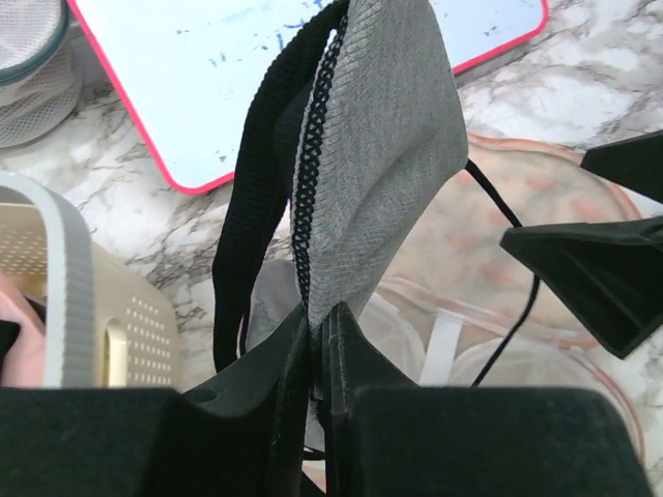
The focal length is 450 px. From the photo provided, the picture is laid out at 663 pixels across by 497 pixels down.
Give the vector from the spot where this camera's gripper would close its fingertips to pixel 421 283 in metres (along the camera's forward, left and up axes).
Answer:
(0.255, -0.085, -0.011)

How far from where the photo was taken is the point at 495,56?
45.6 centimetres

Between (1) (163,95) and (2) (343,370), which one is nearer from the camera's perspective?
(2) (343,370)

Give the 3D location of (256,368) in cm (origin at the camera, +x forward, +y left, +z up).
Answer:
(8.8, 1.5, -2.3)

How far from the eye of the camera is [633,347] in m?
0.190

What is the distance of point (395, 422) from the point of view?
0.105 feet

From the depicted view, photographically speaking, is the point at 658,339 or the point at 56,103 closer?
the point at 658,339

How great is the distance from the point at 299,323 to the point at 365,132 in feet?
0.173

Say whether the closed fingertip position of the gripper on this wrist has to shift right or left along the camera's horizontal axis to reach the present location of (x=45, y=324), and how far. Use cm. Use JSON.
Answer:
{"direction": "left", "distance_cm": 20.7}

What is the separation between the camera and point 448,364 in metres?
0.379

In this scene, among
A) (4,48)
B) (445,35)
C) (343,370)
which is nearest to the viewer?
(343,370)

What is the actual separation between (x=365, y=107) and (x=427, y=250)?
0.313 meters

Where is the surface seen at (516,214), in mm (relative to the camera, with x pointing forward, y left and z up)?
(420, -175, 32)

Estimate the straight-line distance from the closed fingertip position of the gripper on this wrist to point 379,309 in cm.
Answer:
25.5

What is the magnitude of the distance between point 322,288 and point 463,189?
0.343 metres

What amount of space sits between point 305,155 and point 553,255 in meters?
0.158

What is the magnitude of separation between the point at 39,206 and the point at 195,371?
0.208 meters

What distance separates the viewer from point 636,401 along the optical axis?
36.2cm

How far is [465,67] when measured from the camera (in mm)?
444

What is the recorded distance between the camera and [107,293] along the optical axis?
26.4 centimetres

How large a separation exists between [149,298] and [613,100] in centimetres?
48.6

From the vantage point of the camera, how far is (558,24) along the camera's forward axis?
0.495 metres

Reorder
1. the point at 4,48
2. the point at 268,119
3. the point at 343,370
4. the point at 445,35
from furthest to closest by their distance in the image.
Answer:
the point at 445,35
the point at 4,48
the point at 268,119
the point at 343,370

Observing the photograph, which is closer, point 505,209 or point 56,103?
point 505,209

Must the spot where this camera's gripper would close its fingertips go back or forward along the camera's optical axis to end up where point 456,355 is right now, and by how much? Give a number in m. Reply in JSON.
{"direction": "forward", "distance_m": 0.232}

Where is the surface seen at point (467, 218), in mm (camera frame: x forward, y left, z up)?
(422, -129, 28)

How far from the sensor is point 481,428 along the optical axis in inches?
1.24
